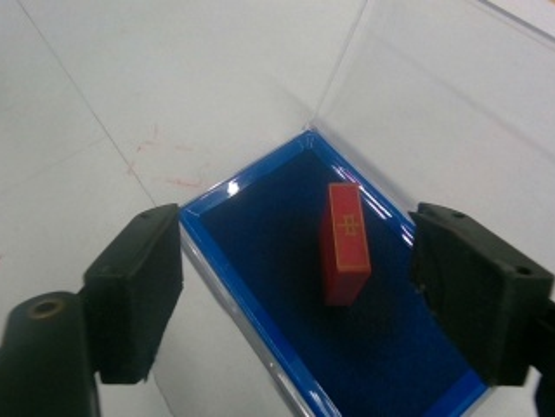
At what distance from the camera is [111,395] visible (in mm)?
151

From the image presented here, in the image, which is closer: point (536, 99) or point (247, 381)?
point (247, 381)

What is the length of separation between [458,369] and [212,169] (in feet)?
0.475

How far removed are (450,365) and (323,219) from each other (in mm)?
71

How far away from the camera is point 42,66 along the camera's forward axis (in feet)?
0.808

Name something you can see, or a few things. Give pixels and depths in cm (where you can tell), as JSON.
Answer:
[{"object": "blue tray", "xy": [243, 186], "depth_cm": 18.0}, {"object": "clear lid", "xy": [450, 96]}, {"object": "red block", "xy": [346, 242], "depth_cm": 12.2}]

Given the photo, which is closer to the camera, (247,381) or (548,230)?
(247,381)

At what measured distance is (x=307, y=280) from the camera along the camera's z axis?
15.8 cm

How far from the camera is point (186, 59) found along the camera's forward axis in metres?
0.246

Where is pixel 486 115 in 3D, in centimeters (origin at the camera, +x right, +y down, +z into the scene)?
(11.9, -5.3, 21.8)

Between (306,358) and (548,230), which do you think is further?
(548,230)

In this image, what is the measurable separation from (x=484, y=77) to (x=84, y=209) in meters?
0.244

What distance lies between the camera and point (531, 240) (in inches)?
7.14

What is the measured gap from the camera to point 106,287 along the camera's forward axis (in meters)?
0.067

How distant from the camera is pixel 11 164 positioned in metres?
0.209

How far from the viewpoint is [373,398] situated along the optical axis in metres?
0.136

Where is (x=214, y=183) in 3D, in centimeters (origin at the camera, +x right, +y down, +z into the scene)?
(-3.4, -1.3, 19.9)

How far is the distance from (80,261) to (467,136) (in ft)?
0.700
